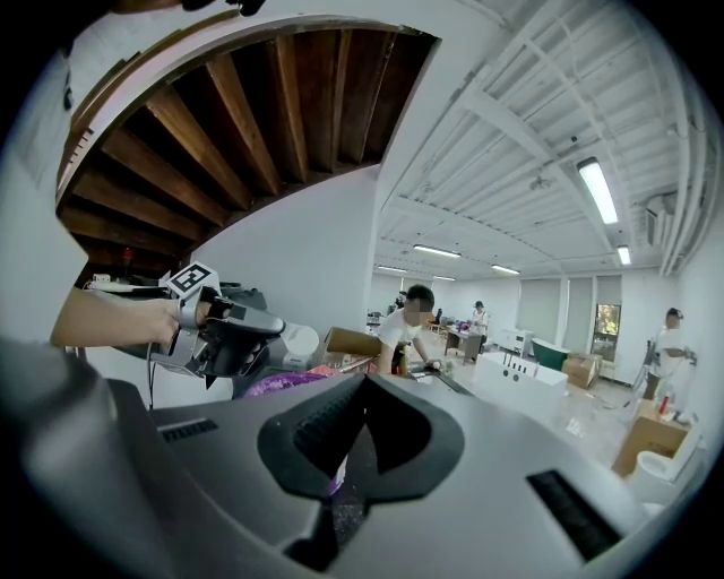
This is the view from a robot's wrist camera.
How far does the spot at pixel (407, 202) lie from the point of view of this shot?
A: 230 centimeters
B: 476 centimeters
=> A
I want to know how far the spot at pixel (522, 238) is from the camera.
A: 517 centimeters
B: 264 centimeters
=> B
What's the camera's distance to the spot at pixel (248, 361)?
A: 21 centimeters
B: 34 centimeters
C: 54 centimeters
D: 13 centimeters
=> A
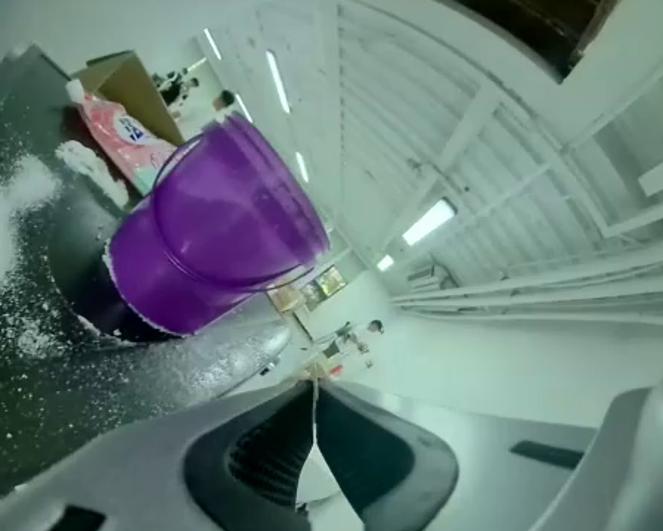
How far does the spot at pixel (146, 275) lie from the point of view of this shot?
A: 14 centimeters
B: 3 centimeters
C: 7 centimeters
D: 28 centimeters
=> A
I want to know how far the spot at pixel (315, 326) is from the camera.
A: 283 centimeters
B: 519 centimeters
C: 155 centimeters
=> B
What's the camera's distance to the spot at pixel (477, 114)?
A: 264 centimeters
B: 121 centimeters
C: 179 centimeters
D: 392 centimeters
=> B
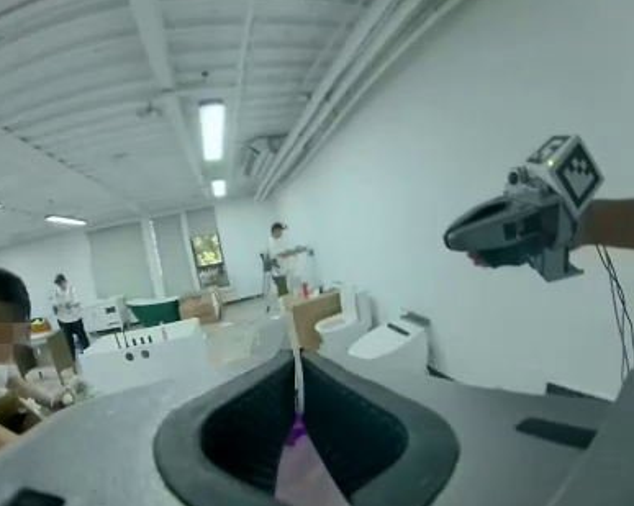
How far does the spot at pixel (253, 200) lie from the point of view of this shot?
A: 144 centimeters
B: 485 centimeters
C: 79 centimeters
D: 264 centimeters
=> B
I want to know how far the spot at pixel (223, 184) is from the camera.
A: 131 centimeters
B: 400 centimeters
C: 229 centimeters
=> B
What's the camera's distance to the spot at pixel (339, 167)?
A: 280 centimeters
B: 190 centimeters
=> A
